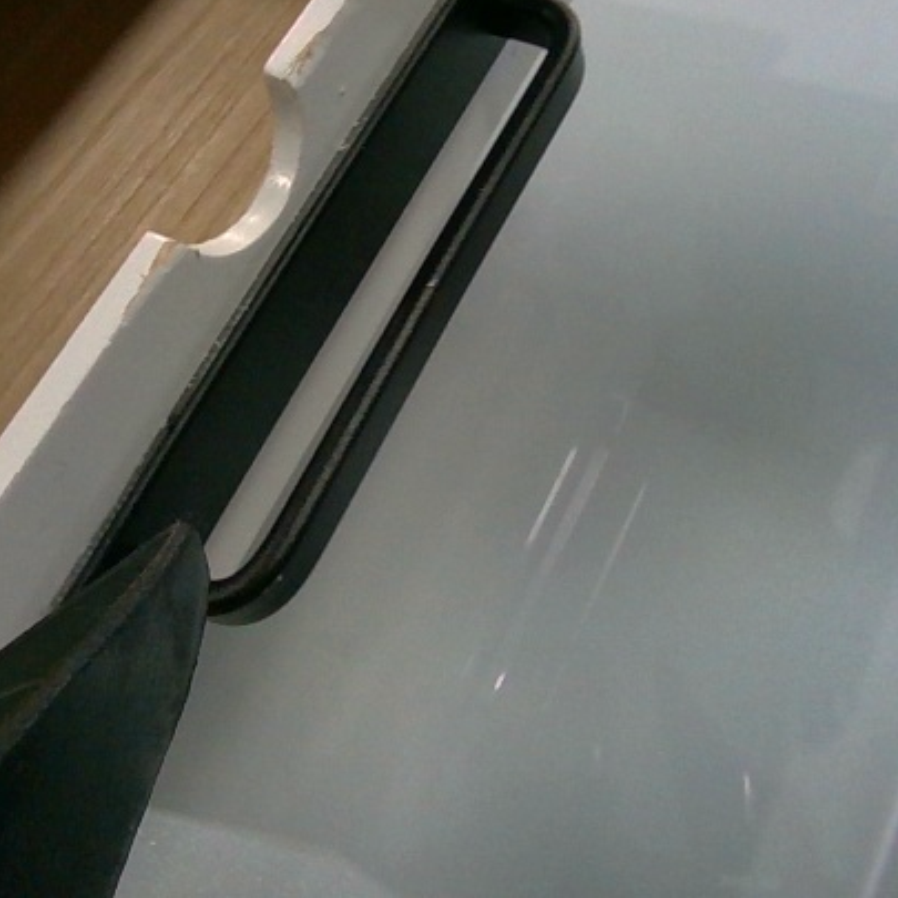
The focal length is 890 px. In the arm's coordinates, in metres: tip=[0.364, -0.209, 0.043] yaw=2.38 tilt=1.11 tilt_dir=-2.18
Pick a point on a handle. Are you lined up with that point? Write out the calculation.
Handle: at (196, 464)
Where the gripper would land, going straight down: (681, 804)
Error right in the picture ≈ -0.077 m
Error up in the picture ≈ 0.041 m
Picture right, in the arm's axes = (cos(yaw), sin(yaw)) = (cos(2.38), sin(2.38)) = (-0.724, 0.690)
Picture up, in the arm's axes = (-sin(yaw), cos(yaw)) = (-0.690, -0.724)
Move = error right · picture right + error up · picture up = -0.077 · (-0.724, 0.690) + 0.041 · (-0.690, -0.724) = (0.027, -0.083) m
New position = tip + move = (0.364, -0.209) + (0.027, -0.083) = (0.391, -0.292) m
Length of the move = √(0.027² + (-0.083)²) = 0.087 m
Lined up (within 0.02 m)? 0.087 ≥ 0.02, so no
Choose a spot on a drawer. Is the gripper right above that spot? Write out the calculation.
Drawer: at (18, 242)
Where the gripper would land, going straight down: (681, 804)
Error right in the picture ≈ -0.166 m
Error up in the picture ≈ 0.135 m
Picture right, in the arm's axes = (cos(yaw), sin(yaw)) = (cos(2.38), sin(2.38)) = (-0.724, 0.690)
Picture up, in the arm's axes = (-sin(yaw), cos(yaw)) = (-0.690, -0.724)
Move = error right · picture right + error up · picture up = -0.166 · (-0.724, 0.690) + 0.135 · (-0.690, -0.724) = (0.027, -0.212) m
New position = tip + move = (0.364, -0.209) + (0.027, -0.212) = (0.391, -0.421) m
Length of the move = √(0.027² + (-0.212)²) = 0.214 m
Lined up (within 0.02 m)? 0.214 ≥ 0.02, so no
